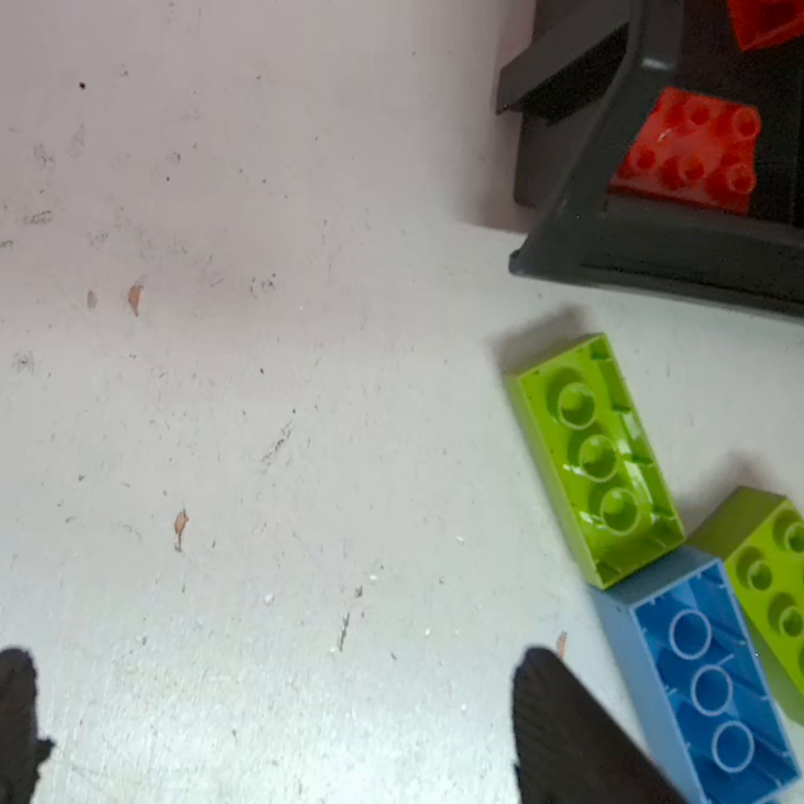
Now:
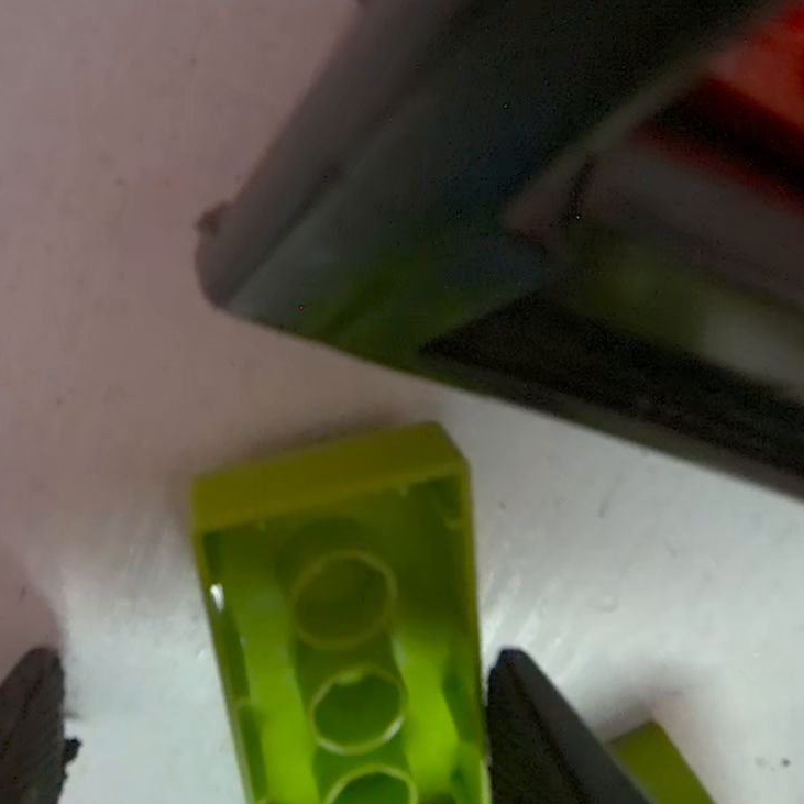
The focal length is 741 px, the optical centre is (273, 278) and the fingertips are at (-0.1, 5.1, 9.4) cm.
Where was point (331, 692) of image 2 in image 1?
[587, 452]
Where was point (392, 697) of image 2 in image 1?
[612, 451]
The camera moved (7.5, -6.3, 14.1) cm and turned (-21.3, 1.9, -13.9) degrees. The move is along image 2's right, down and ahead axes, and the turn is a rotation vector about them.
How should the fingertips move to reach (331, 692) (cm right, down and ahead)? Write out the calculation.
In image 1: (587, 452)
Lens distortion: small
With the camera's turn undone = (587, 452) rotated by (21.3, -1.9, 13.9) degrees = (533, 239)
Parallax in y = 239 − 692 = -453 px
Pixels from centre = 239 − 278 = -39 px
Depth = (focal length × move down − pixels from centre × move ahead) / parallax = (741 × (-6.3) − (-39) × 14.1) / (-453) = (-4668.3 − (-549.9)) / (-453) = -4118.4 / (-453) = 9.1 cm
Right of the camera ≈ 0.7 cm
Down from the camera ≈ 4.7 cm
From the fingertips = (right, down, depth) − fingertips = (0.7, 4.7, 9.1) − (-0.1, 5.1, 9.4) = (0.8, -0.4, -0.3) cm
Would closing now pinch that exact spot? yes
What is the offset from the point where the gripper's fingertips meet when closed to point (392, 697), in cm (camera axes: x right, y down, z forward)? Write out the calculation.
In image 1: (612, 451)
Lens distortion: small
With the camera's turn undone = (612, 451) rotated by (21.3, -1.9, 13.9) degrees = (555, 244)
Parallax in y = 244 − 697 = -453 px
Pixels from centre = 244 − 278 = -34 px
Depth = (focal length × move down − pixels from centre × move ahead) / parallax = (741 × (-6.3) − (-34) × 14.1) / (-453) = (-4668.3 − (-479.4)) / (-453) = -4188.9 / (-453) = 9.2 cm
Right of the camera ≈ 1.5 cm
Down from the camera ≈ 4.9 cm
From the fingertips = (right, down, depth) − fingertips = (1.5, 4.9, 9.2) − (-0.1, 5.1, 9.4) = (1.6, -0.2, -0.2) cm
Would closing now pinch that exact spot? yes
